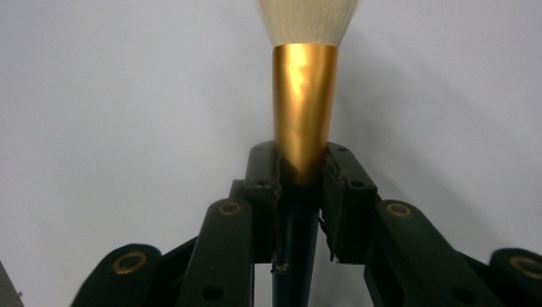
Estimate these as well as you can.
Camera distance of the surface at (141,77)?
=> roughly 17.5cm
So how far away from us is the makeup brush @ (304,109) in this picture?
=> roughly 8.4cm
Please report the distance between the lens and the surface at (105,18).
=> roughly 18.7cm
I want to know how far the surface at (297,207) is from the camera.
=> roughly 9.3cm
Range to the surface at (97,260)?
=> roughly 15.6cm
